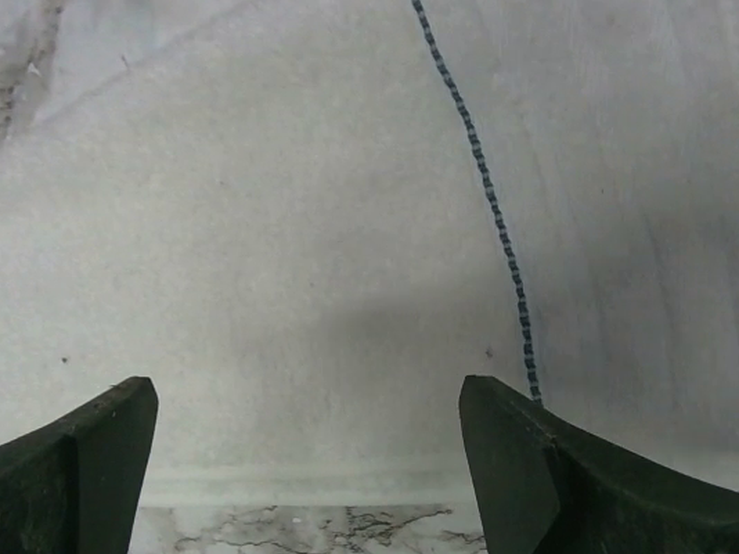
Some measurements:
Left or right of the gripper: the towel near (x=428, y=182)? Right.
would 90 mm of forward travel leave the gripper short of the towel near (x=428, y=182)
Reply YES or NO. NO.
